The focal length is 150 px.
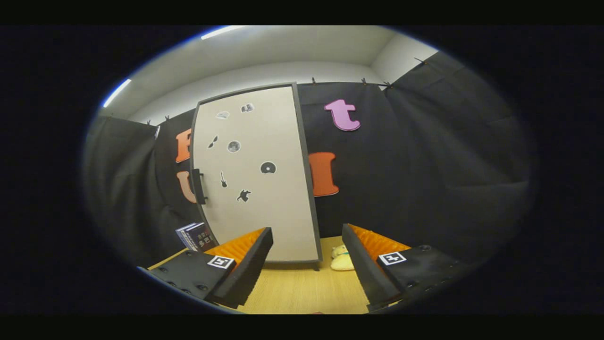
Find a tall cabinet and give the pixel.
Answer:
(257, 174)

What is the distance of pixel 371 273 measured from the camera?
0.068 m

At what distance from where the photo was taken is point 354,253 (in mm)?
106

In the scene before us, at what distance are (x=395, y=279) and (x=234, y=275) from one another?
0.089 metres

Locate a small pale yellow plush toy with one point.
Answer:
(340, 258)

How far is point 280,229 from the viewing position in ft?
1.374

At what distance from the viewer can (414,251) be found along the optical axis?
2.85 inches

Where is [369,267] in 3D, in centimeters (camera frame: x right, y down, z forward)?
(3.9, 6.5, 7.4)

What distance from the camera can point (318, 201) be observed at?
70.8 centimetres

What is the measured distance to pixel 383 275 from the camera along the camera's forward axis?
6.1 centimetres

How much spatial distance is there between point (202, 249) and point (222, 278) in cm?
59.2

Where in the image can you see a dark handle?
(199, 186)

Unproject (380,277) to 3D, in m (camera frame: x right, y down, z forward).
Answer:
(0.041, 0.065, 0.060)

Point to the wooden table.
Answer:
(302,288)

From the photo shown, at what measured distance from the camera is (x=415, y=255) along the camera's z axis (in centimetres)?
6.8

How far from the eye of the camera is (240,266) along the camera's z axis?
0.250ft
